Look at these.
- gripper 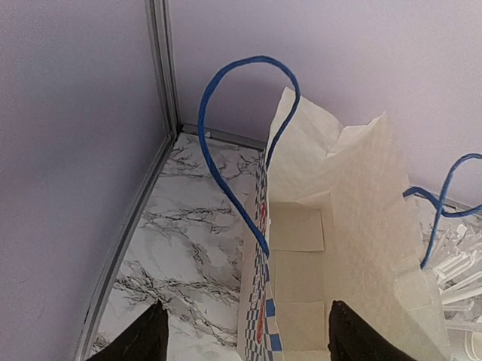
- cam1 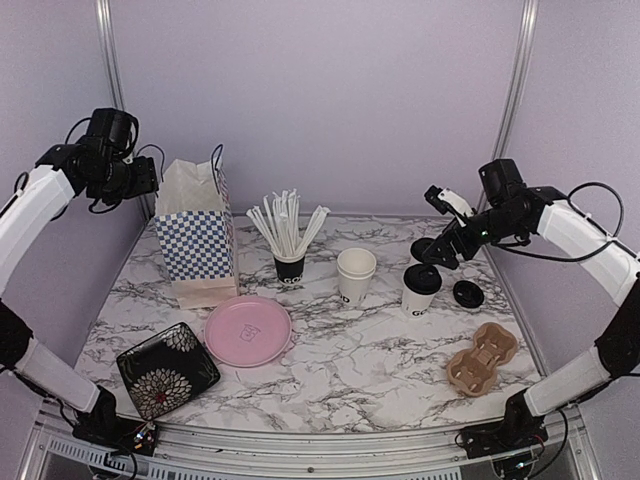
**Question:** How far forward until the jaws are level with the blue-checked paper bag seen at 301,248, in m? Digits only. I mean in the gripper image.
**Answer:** 0.305

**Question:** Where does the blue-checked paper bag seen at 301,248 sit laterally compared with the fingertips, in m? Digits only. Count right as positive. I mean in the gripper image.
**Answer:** +0.102

